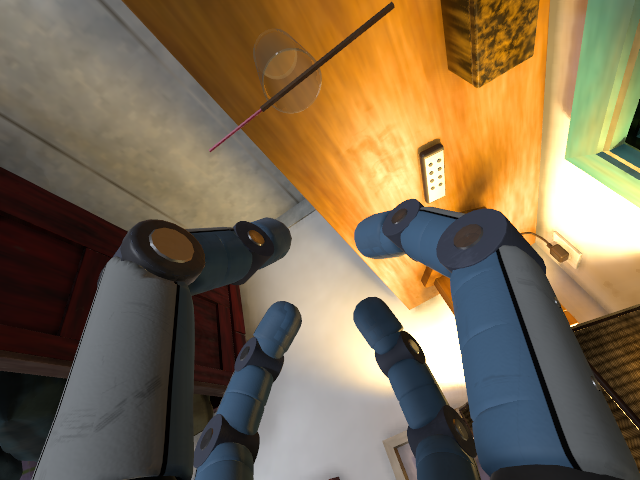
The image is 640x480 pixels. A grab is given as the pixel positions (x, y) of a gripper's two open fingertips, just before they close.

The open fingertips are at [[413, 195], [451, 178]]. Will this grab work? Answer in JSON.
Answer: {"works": true}

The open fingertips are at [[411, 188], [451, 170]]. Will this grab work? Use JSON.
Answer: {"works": true}

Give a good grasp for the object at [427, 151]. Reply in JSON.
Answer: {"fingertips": [[416, 182], [446, 167]]}

